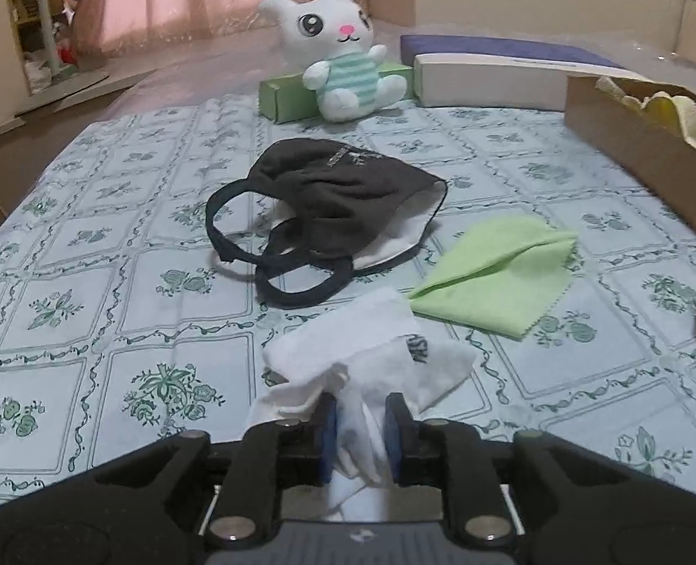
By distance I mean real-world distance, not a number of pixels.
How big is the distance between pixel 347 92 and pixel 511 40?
1.345 feet

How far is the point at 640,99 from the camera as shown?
1.448 ft

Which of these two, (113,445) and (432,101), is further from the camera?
(432,101)

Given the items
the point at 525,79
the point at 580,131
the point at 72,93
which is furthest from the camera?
the point at 72,93

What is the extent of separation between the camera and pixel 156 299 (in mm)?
246

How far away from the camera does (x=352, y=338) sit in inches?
7.27

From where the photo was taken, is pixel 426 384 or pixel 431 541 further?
pixel 426 384

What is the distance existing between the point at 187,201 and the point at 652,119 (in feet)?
1.395

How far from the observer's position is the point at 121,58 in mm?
1610

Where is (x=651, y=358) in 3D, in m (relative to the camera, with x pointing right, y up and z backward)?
(0.161, -0.039, -0.188)

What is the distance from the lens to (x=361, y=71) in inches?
17.85

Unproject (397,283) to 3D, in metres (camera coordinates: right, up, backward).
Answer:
(0.028, -0.001, -0.247)

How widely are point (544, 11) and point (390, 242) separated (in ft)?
4.778

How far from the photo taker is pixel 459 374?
18.7 cm

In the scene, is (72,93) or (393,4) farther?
(393,4)

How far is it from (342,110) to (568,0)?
1341 millimetres

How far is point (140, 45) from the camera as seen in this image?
1.661m

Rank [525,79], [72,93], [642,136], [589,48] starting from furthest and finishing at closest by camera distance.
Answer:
[72,93] > [589,48] > [525,79] > [642,136]

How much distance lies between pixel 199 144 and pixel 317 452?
441 mm

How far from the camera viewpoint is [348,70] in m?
0.446

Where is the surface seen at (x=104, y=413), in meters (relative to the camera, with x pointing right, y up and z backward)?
(-0.120, -0.063, -0.183)

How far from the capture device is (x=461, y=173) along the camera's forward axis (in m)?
0.358

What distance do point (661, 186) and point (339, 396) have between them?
0.360m
